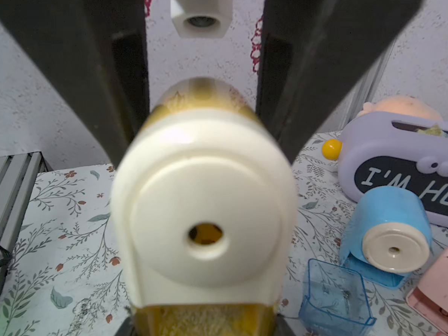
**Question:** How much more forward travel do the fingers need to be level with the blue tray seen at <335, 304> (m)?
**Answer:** around 0.113 m

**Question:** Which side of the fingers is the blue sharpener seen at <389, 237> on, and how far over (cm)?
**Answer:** 16.1 cm to the right

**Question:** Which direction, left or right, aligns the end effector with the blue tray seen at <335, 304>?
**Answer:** right

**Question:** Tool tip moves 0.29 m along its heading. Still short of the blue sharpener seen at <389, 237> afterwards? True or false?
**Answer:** false

